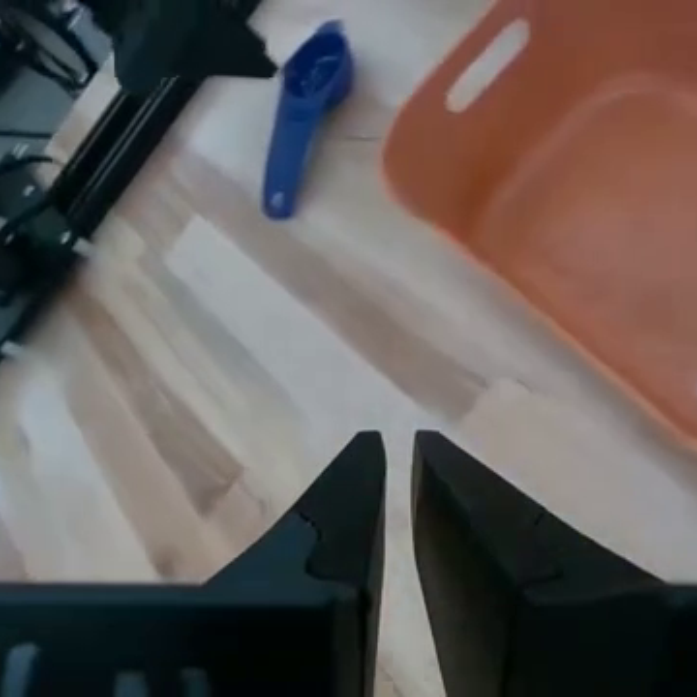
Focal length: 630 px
1. What's the distance between the gripper's fingertips and the basket at (680, 231)?
[1] 8 centimeters
[2] 14 centimeters
[3] 22 centimeters
[4] 36 centimeters
3
